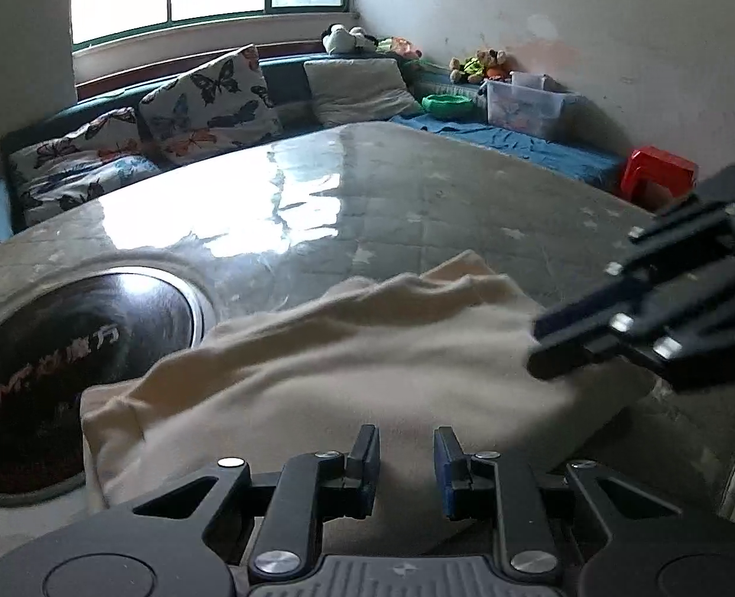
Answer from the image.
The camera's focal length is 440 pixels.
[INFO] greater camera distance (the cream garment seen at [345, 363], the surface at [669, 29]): surface at [669, 29]
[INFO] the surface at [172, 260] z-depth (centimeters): 35.7
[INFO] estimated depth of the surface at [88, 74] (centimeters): 190.5
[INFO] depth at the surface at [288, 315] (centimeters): 24.5
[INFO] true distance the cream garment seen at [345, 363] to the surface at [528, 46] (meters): 2.407
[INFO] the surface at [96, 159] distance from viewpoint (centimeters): 148.9
